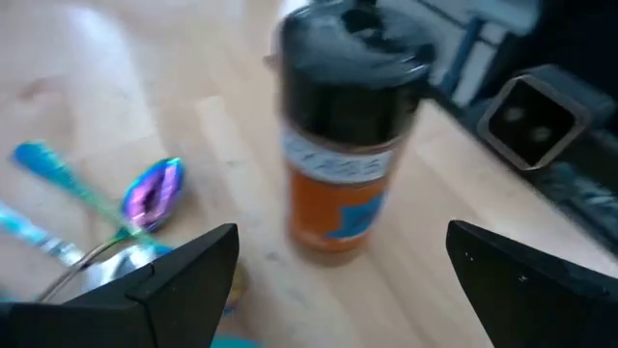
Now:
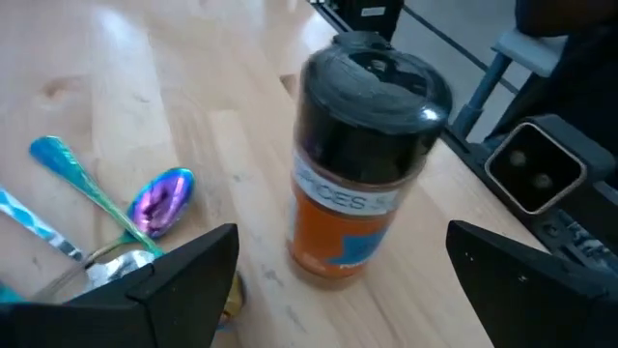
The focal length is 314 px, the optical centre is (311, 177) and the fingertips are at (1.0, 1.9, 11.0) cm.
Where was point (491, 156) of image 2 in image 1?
[485, 115]
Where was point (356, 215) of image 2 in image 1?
[351, 182]
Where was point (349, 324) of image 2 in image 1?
[355, 299]
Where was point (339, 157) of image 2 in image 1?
[325, 121]
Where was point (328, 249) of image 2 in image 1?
[327, 223]
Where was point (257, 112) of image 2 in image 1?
[242, 97]
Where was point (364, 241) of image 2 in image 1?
[362, 209]
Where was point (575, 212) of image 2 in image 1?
[577, 162]
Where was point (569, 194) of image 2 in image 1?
[570, 144]
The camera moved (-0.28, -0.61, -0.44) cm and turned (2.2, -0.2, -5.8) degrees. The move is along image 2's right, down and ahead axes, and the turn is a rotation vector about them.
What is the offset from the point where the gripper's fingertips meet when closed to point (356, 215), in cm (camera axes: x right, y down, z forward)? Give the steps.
Match in image 1: (351, 182)
Lens distortion: small
Corrected for the turn = (351, 182) rotated by (-2.2, 0.2, 5.8) degrees = (351, 198)
Shift in y = 198 − 215 = -17 px
Pixels from centre = 198 − 177 = 21 px
Depth = (focal length × move down − pixels from centre × move ahead) / shift = (314 × (-0.61) − 21 × (-0.44)) / (-17) = (-191.54 − (-9.24)) / (-17) = -182.3 / (-17) = 10.7 cm
Right of the camera = (x − centre x) × depth / focal length = (356 − 311) × 10.7 / 314 = 1.5 cm
Down from the camera = (y − centre y) × depth / focal length = (215 − 177) × 10.7 / 314 = 1.3 cm
From the fingertips = (right, down, depth) − fingertips = (1.5, 1.3, 10.7) − (1.0, 1.9, 11.0) = (0.5, -0.6, -0.3) cm
Between the fingers? yes
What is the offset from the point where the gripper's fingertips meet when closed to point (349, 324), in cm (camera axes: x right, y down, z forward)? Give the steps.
Match in image 1: (355, 299)
Lens distortion: small
Corrected for the turn = (355, 299) rotated by (-2.2, 0.2, 5.8) degrees = (343, 317)
Shift in y = 317 − 324 = -7 px, too small to triangulate
Depth by eye ≈ 14.3 cm
Right of the camera = (x − centre x) × depth / focal length = (349 − 311) × 14.3 / 314 = 1.7 cm
Down from the camera = (y − centre y) × depth / focal length = (324 − 177) × 14.3 / 314 = 6.7 cm
From the fingertips = (right, down, depth) − fingertips = (1.7, 6.7, 14.3) − (1.0, 1.9, 11.0) = (0.7, 4.8, 3.3) cm
Between the fingers? no
